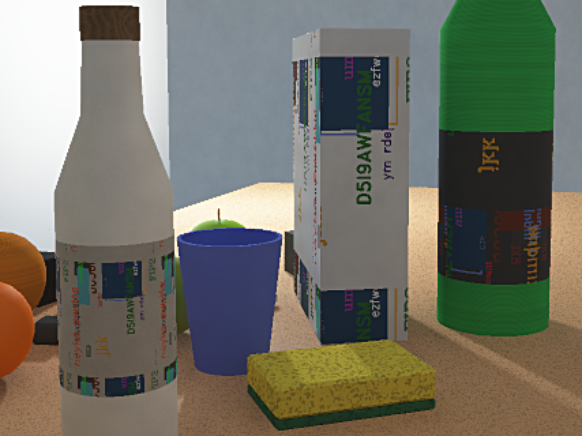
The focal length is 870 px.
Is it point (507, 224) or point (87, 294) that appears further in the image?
point (507, 224)

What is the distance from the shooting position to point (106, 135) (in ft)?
1.382

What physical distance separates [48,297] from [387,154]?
0.334m

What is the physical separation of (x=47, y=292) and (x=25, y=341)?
0.206 meters

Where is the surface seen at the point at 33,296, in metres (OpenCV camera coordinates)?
(-0.203, 0.061, 0.688)

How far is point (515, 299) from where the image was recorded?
0.656 metres

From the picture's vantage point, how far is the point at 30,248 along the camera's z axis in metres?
0.694

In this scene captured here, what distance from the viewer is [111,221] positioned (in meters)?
0.417

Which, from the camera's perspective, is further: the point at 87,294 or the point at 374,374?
the point at 374,374

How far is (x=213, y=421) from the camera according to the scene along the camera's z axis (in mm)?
503

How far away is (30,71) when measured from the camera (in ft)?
4.168

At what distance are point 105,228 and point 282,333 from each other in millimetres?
282

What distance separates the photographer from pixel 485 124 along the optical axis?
2.094 ft

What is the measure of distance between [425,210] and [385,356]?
77.1 centimetres

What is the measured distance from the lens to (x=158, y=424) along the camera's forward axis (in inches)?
17.51

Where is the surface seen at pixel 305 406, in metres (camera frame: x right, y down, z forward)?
(0.008, 0.105, 0.491)
